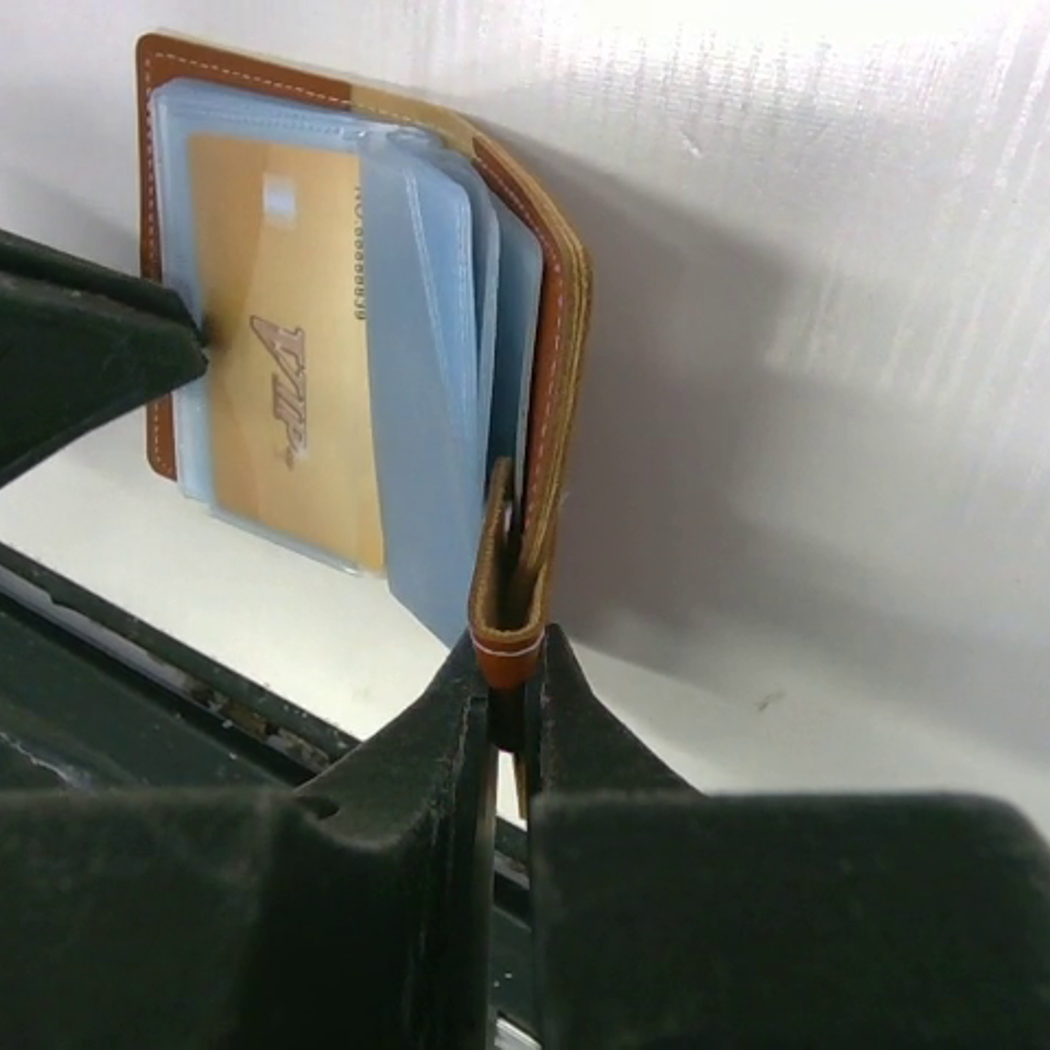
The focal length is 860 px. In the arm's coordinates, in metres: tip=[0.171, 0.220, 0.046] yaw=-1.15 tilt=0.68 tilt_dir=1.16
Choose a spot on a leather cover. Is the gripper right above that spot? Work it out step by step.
Leather cover: pixel (510, 589)
Going straight down, the gripper lands at: (606, 566)
Offset right in the image: about 0.008 m (as if seen from straight overhead; perspective puts the point's pixel left of the landing spot)
Offset up in the image: about 0.018 m (as if seen from straight overhead; perspective puts the point's pixel below the landing spot)
Image right, in the arm's axes = (cos(yaw), sin(yaw)) = (cos(-1.15), sin(-1.15)) = (0.408, -0.913)
Image up, in the arm's axes = (-sin(yaw), cos(yaw)) = (0.913, 0.408)
Move = offset right * image right + offset up * image up = 0.008 * (0.408, -0.913) + 0.018 * (0.913, 0.408) = (0.020, 0.000) m
New position = tip + move = (0.171, 0.220) + (0.020, 0.000) = (0.191, 0.220) m
Distance to move = sqrt(0.020^2 + 0.000^2) = 0.02000 m
Lined up (within 0.02 m)? 0.02000 >= 0.02, so no
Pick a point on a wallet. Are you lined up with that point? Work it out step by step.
Wallet: pixel (383, 278)
Going straight down, the gripper lands at: (606, 566)
Offset right in the image: about -0.029 m
Offset up in the image: about 0.059 m
Image right, in the arm's axes = (cos(yaw), sin(yaw)) = (cos(-1.15), sin(-1.15)) = (0.408, -0.913)
Image up, in the arm's axes = (-sin(yaw), cos(yaw)) = (0.913, 0.408)
Move = offset right * image right + offset up * image up = -0.029 * (0.408, -0.913) + 0.059 * (0.913, 0.408) = (0.042, 0.051) m
New position = tip + move = (0.171, 0.220) + (0.042, 0.051) = (0.213, 0.271) m
Distance to move = sqrt(0.042^2 + 0.051^2) = 0.066 m
Lined up (within 0.02 m)? 0.066 >= 0.02, so no
